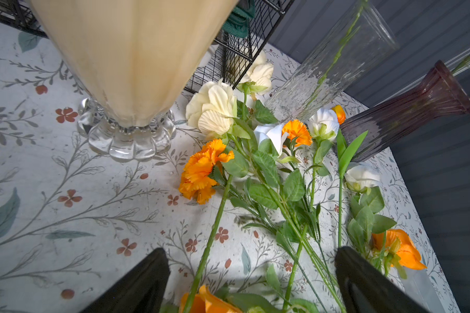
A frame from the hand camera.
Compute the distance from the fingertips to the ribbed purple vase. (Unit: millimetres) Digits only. 386
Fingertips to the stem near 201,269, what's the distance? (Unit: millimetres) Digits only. 88
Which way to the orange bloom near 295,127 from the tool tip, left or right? right
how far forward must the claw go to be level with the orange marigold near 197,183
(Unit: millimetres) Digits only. 85
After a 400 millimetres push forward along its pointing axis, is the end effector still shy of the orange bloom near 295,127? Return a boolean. false
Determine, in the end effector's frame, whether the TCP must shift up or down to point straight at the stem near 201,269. down
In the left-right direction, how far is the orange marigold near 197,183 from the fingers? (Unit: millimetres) left: 53
